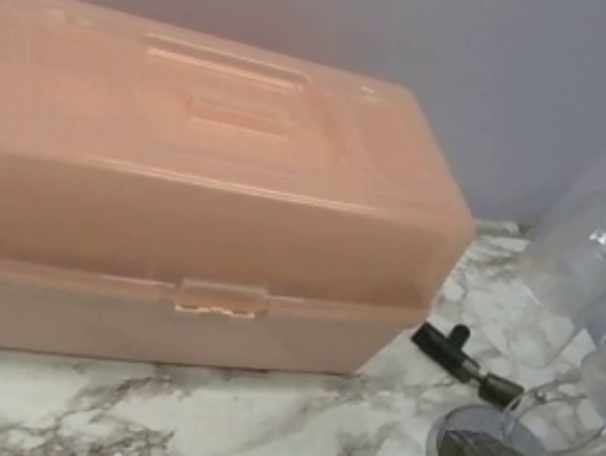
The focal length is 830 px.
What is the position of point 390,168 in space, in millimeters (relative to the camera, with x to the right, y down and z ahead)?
(69, -46, 690)

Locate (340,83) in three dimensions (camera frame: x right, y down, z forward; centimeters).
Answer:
(3.0, -12.1, 74.3)

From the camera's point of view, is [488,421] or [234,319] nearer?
[234,319]

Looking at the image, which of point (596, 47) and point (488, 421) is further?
point (596, 47)

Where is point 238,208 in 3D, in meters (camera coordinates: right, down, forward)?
(-0.047, -0.013, 0.600)

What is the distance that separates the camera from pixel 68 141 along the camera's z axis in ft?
1.767

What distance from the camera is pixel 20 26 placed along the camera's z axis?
59.3 centimetres

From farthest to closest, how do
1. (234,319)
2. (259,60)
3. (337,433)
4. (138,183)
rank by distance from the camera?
(337,433), (259,60), (234,319), (138,183)

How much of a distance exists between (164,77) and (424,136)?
0.241 meters

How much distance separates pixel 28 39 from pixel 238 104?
0.162 meters

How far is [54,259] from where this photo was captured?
57.6cm

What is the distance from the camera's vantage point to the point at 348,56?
0.850m

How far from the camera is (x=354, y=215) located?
2.099ft

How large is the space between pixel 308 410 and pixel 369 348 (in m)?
0.080

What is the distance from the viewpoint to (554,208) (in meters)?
1.168

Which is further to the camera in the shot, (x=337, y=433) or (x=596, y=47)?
(x=596, y=47)

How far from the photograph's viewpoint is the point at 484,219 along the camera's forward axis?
1137 mm

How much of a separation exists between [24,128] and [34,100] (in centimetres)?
3.1

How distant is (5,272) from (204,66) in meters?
0.227

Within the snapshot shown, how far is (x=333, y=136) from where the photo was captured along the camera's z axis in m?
0.689

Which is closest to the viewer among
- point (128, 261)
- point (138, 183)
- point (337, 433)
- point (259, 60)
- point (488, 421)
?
point (138, 183)

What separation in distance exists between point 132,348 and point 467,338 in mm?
398

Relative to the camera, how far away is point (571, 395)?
37.50 inches
